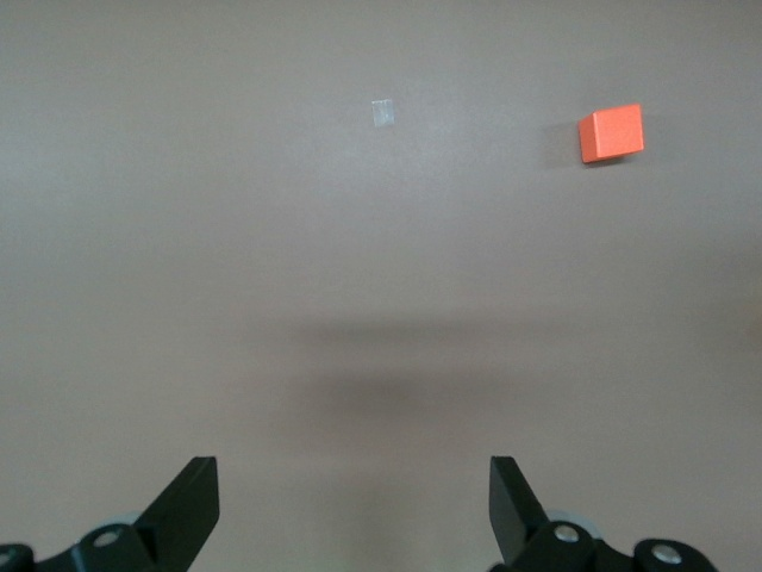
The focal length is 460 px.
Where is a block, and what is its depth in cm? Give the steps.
Position in the image: (610, 131)
Endpoints: (607, 108), (616, 156)
Apparent size = sqrt((616 - 607)^2 + (156 - 108)^2) = 49 px
True size: about 5.2 cm
Depth = focal length * true size / apparent size = 460 * 5.2 / 49 = 48.8 cm
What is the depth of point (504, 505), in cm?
13.1
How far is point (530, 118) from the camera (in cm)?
53.4
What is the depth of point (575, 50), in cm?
51.8
